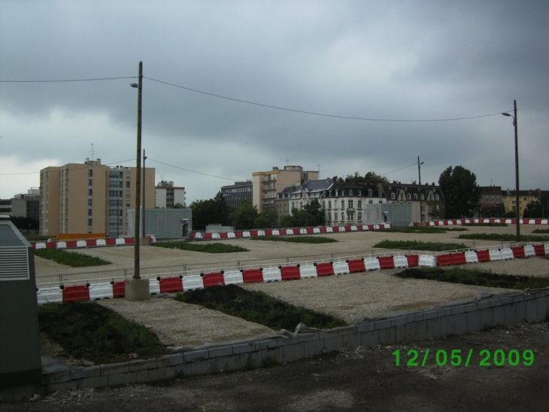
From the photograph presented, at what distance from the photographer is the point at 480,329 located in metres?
14.0

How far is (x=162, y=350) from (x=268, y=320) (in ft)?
12.8

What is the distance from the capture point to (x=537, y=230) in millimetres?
53062

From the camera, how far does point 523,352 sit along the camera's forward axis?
454 inches

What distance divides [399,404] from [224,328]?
19.3 feet

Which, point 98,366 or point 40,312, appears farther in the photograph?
point 40,312

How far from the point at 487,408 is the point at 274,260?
22.8 metres

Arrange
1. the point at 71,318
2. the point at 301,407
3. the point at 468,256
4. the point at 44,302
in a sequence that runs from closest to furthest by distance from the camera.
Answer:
1. the point at 301,407
2. the point at 71,318
3. the point at 44,302
4. the point at 468,256

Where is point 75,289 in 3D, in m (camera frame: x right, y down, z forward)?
(-7.12, 2.99, 17.61)

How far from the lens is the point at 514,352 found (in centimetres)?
1153

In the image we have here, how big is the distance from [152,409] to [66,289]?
35.6ft

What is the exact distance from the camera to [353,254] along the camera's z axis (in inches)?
1309

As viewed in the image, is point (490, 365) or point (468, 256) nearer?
point (490, 365)

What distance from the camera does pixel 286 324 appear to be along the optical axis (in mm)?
12898

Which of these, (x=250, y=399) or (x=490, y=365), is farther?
(x=490, y=365)

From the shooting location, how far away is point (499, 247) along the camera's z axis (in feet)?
97.3

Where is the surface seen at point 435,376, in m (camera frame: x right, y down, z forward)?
(3.14, 3.34, 9.63)

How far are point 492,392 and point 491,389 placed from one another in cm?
17

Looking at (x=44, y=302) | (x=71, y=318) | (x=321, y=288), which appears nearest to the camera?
(x=71, y=318)

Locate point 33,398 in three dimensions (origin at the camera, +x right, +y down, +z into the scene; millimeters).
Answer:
(-4106, 3280, 8383)

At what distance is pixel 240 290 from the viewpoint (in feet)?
59.9

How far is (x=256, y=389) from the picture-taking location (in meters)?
8.99

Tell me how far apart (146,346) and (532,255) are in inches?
1073
